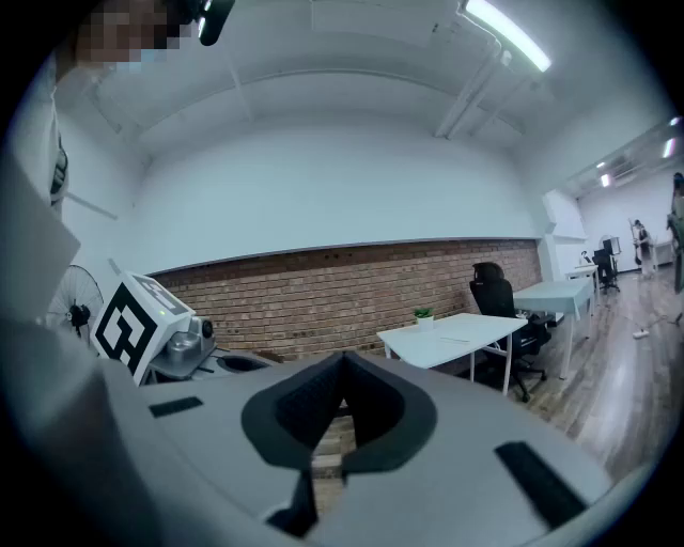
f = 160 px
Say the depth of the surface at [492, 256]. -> It's about 150.7 centimeters away.
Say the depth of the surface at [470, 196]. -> It's about 142.6 centimeters away.
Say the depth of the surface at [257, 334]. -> It's about 119.4 centimeters away.
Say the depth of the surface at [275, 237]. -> It's about 117.0 centimeters away.
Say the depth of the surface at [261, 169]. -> It's about 121.6 centimeters away.
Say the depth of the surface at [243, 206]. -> It's about 116.6 centimeters away.
